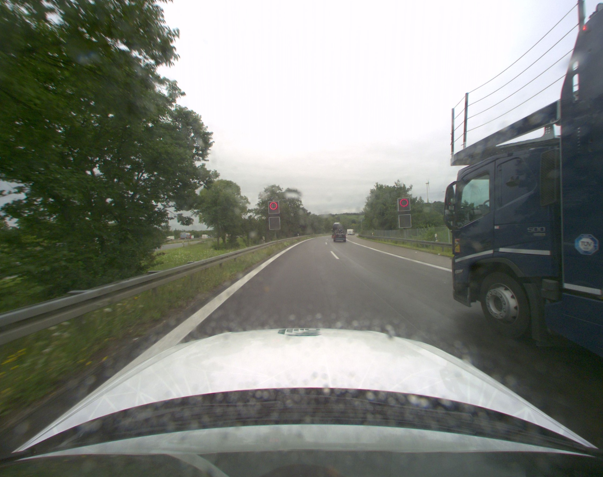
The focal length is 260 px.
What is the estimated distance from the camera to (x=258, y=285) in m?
7.44

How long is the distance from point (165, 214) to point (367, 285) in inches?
371

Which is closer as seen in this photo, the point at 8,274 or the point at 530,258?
the point at 530,258

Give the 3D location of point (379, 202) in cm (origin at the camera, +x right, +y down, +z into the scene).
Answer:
(1547, -716, 5168)

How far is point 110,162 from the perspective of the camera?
8864 millimetres

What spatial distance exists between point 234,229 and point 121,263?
44.0 meters

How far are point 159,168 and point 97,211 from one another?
2.63m

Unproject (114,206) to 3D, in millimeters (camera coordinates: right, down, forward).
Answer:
(-7183, -1230, 9746)

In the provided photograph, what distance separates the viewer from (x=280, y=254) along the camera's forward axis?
17.8m

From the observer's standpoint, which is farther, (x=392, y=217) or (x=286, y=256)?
(x=392, y=217)

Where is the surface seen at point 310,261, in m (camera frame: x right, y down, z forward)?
(0.44, 1.17, 13.61)

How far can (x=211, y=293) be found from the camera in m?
6.64

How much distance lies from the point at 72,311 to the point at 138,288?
4.71 feet

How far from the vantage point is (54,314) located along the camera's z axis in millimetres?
3163

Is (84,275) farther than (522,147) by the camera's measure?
Yes

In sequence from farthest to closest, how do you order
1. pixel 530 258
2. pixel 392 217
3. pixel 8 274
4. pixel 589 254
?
pixel 392 217, pixel 8 274, pixel 530 258, pixel 589 254

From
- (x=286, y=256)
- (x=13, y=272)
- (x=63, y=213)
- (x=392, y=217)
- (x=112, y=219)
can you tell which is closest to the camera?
(x=13, y=272)

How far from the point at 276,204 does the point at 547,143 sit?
30.4m

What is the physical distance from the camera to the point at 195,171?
9.82 metres

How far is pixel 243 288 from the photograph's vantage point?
725cm

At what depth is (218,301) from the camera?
5.75 m

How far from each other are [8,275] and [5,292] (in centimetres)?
72

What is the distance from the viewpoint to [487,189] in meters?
4.08
